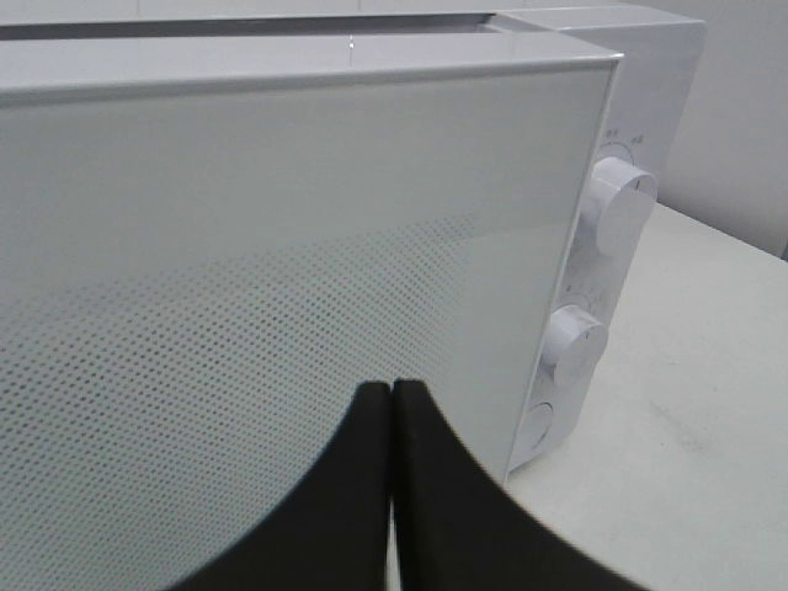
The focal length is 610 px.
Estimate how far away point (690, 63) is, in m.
0.258
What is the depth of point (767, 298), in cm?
54.1
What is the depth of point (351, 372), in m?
0.191
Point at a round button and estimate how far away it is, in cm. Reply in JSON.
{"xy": [575, 339], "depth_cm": 27.7}
